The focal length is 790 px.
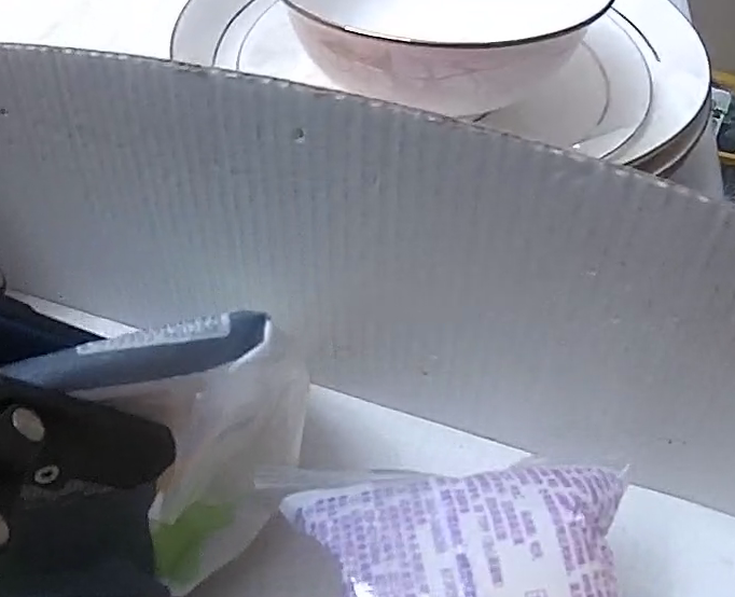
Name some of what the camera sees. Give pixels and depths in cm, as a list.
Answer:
- purple-printed white food bag [482,566]: 12.7 cm

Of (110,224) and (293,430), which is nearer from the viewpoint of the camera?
(293,430)

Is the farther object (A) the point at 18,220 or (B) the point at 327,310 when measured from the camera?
(A) the point at 18,220

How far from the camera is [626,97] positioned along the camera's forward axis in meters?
0.27

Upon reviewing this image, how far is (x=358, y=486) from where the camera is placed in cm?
14.6

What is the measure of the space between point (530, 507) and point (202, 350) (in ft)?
0.24

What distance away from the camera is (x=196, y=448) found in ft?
0.54

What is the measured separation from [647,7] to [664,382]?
0.20m

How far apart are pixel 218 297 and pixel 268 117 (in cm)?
7.1

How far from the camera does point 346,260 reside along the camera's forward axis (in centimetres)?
20.0

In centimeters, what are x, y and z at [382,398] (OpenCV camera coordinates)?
(0.4, 3.0, 23.9)

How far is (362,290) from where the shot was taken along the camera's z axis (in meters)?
0.20

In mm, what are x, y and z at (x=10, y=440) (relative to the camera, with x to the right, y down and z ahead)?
(-61, 21, 126)

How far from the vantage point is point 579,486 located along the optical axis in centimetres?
14.0

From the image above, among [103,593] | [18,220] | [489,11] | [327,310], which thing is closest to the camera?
[103,593]

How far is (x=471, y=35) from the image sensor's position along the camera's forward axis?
0.27 metres

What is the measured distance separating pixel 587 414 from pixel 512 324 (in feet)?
0.12

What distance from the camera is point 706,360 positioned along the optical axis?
17.4 cm
